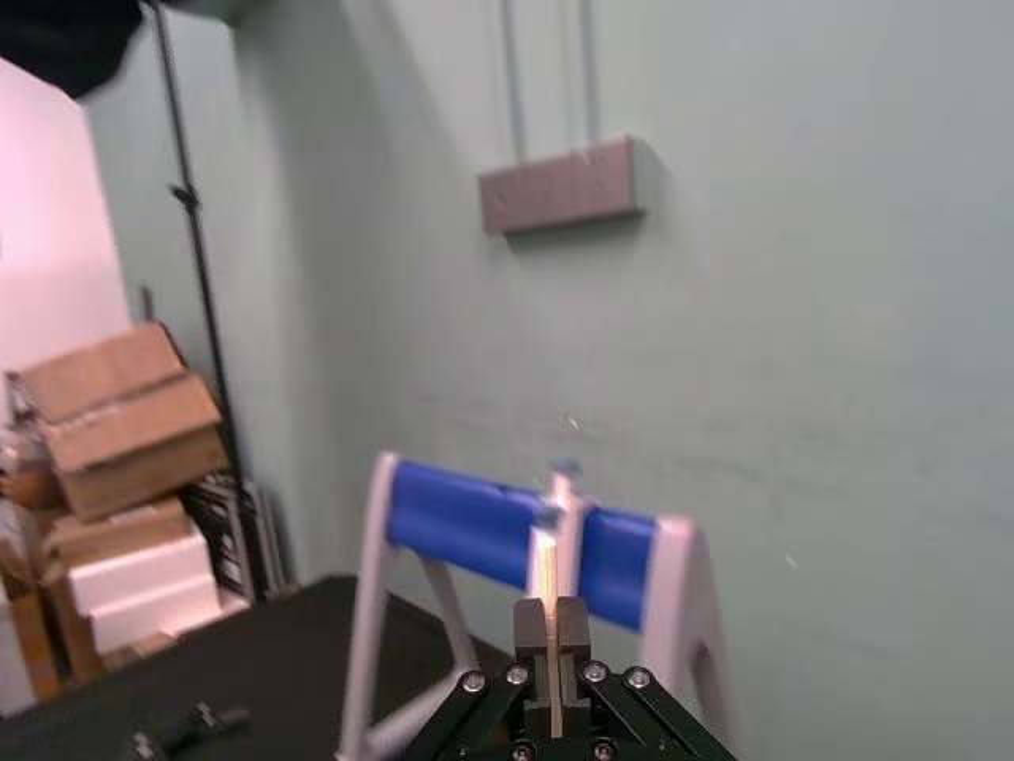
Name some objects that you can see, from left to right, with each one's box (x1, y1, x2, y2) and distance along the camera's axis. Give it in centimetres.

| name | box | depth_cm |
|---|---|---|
| brown cardboard box | [0, 541, 60, 701] | 194.0 |
| brown cardboard box | [13, 504, 68, 579] | 185.7 |
| brown cardboard box | [16, 323, 228, 522] | 163.5 |
| brown cardboard box | [41, 498, 190, 568] | 156.8 |
| brown cardboard box | [41, 561, 105, 683] | 179.1 |
| white box | [70, 528, 212, 617] | 155.3 |
| white box | [90, 574, 220, 653] | 165.7 |
| blue and white stand | [337, 453, 735, 761] | 36.9 |
| grey electrical outlet box | [478, 136, 648, 235] | 77.7 |

